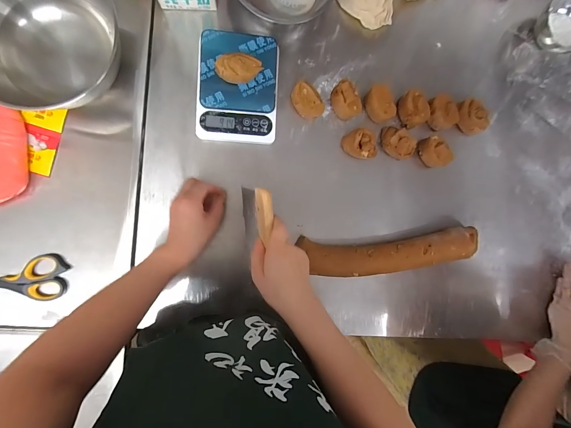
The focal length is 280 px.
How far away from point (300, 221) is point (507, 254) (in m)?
0.437

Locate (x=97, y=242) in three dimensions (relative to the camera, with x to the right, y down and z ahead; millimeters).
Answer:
(-320, 48, 484)

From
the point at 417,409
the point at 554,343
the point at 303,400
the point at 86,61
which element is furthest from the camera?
the point at 417,409

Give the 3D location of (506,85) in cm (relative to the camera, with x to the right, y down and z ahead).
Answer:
(43.8, -25.5, 56.2)

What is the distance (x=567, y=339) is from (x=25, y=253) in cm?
101.8

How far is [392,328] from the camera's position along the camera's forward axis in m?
0.570

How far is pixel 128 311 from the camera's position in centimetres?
33.1

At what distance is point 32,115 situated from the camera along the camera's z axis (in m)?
0.459

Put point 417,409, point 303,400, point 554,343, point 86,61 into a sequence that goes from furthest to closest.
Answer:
1. point 417,409
2. point 554,343
3. point 86,61
4. point 303,400

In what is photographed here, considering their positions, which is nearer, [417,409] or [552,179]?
[552,179]

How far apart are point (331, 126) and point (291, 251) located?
0.271 m

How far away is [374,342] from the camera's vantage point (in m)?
1.078

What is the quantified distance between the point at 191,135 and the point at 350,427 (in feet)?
1.555

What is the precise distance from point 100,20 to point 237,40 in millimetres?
202

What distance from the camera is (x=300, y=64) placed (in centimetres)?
50.9

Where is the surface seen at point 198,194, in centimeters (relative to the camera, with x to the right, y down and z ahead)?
(-13.1, -2.9, 42.8)

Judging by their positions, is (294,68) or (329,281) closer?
(294,68)

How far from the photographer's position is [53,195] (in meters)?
0.469

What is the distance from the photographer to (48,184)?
46.7 centimetres

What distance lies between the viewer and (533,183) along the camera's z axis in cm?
58.5

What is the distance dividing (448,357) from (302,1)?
94.8 centimetres

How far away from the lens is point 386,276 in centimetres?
56.6

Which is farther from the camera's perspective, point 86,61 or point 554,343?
point 554,343
